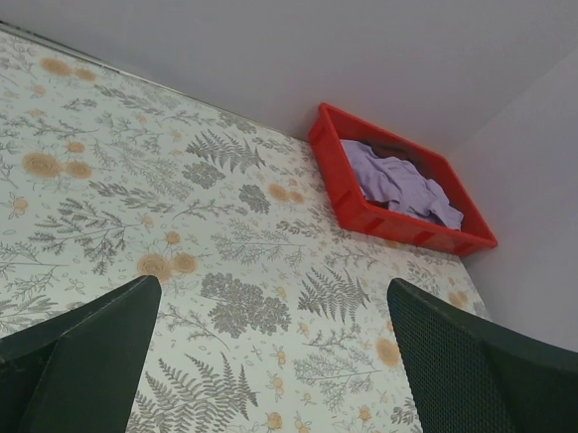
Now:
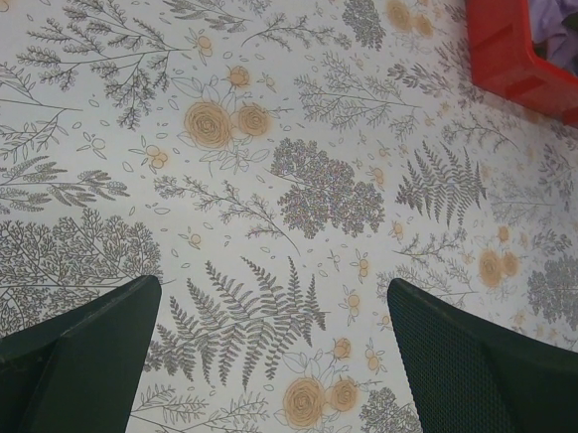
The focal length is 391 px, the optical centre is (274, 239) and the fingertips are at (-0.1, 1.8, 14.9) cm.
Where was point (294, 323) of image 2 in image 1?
[232, 402]
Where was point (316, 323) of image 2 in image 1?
[249, 401]
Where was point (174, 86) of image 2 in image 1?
[129, 247]
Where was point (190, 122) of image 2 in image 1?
[141, 267]
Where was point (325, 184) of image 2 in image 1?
[241, 300]
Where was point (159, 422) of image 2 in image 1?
out of view
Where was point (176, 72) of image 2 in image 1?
[130, 238]
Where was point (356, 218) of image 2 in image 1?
[269, 322]
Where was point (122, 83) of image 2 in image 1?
[95, 248]
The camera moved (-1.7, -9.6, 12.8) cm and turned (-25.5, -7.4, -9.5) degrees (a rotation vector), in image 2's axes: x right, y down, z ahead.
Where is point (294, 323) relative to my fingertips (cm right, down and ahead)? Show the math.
Same point in image 1: (232, 402)
Lens distortion: small
Corrected for the turn = (232, 402) rotated by (25.5, 7.4, 9.5) degrees = (274, 215)
Disparity in y = 215 − 323 = -108 px
Pixels from centre = 215 − 239 = -24 px
Depth = (focal length × move down − pixels from centre × move ahead) / disparity = (391 × (-9.6) − (-24) × 12.8) / (-108) = (-3753.6 − (-307.2)) / (-108) = -3446.4 / (-108) = 31.9 cm
Right of the camera = (x − centre x) × depth / focal length = (294 − 274) × 31.9 / 391 = 1.6 cm
Down from the camera = (y − centre y) × depth / focal length = (323 − 239) × 31.9 / 391 = 6.9 cm
Offset = (right, down, depth) − fingertips = (1.6, 6.9, 31.9) − (-0.1, 1.8, 14.9) = (1.7, 5.1, 17.0) cm
Between the fingers? no
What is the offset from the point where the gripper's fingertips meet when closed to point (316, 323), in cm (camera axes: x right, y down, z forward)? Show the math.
Same point in image 1: (249, 401)
Lens distortion: small
Corrected for the turn = (249, 401) rotated by (25.5, 7.4, 9.5) degrees = (290, 217)
Disparity in y = 217 − 323 = -106 px
Pixels from centre = 217 − 239 = -22 px
Depth = (focal length × move down − pixels from centre × move ahead) / disparity = (391 × (-9.6) − (-22) × 12.8) / (-106) = (-3753.6 − (-281.6)) / (-106) = -3472 / (-106) = 32.8 cm
Right of the camera = (x − centre x) × depth / focal length = (316 − 274) × 32.8 / 391 = 3.5 cm
Down from the camera = (y − centre y) × depth / focal length = (323 − 239) × 32.8 / 391 = 7.0 cm
Offset = (right, down, depth) − fingertips = (3.5, 7.0, 32.8) − (-0.1, 1.8, 14.9) = (3.6, 5.2, 17.9) cm
Between the fingers? no
